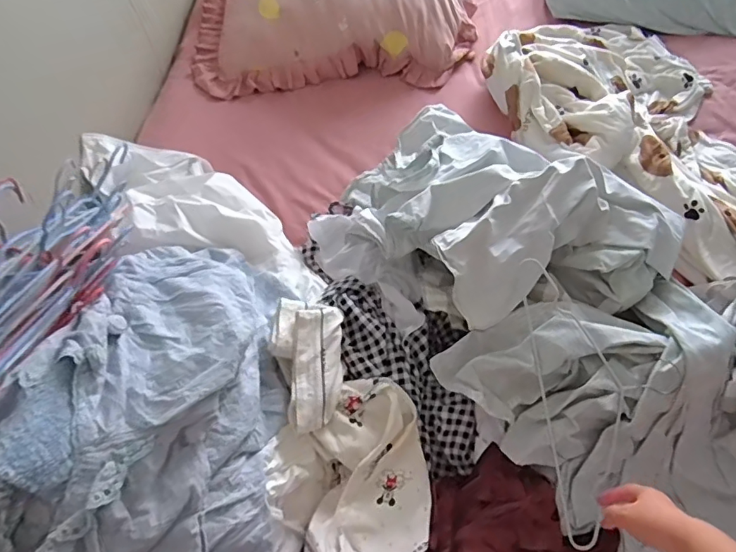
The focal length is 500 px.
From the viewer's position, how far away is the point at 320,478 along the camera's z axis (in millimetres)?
795

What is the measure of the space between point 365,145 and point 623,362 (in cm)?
73.1

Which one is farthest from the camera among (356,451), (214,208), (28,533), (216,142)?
(216,142)

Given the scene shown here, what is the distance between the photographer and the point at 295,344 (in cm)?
77.9

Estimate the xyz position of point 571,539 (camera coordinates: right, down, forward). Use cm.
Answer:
(28.7, 36.2, 70.9)

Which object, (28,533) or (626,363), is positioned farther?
(626,363)

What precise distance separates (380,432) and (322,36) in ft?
3.107

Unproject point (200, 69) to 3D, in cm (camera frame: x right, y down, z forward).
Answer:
(-40.8, -52.2, 127.6)

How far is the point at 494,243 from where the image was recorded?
744mm

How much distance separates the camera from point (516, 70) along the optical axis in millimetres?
1035

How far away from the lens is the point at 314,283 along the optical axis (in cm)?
94.8

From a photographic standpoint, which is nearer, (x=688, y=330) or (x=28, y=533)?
(x=28, y=533)

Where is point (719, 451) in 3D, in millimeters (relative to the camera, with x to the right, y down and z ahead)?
(535, 266, 717)

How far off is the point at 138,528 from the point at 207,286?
29.3 cm

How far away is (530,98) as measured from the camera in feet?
3.310

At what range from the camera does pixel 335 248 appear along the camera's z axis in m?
0.996

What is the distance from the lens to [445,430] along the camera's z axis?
31.13 inches

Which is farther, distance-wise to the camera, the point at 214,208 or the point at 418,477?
the point at 214,208

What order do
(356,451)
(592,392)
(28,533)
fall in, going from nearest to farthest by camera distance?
(28,533) → (592,392) → (356,451)

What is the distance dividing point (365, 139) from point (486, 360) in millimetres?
642

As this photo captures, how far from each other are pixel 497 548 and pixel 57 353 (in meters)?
0.608

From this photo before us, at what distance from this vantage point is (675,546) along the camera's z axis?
510 mm

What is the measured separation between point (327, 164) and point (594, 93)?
0.631 metres
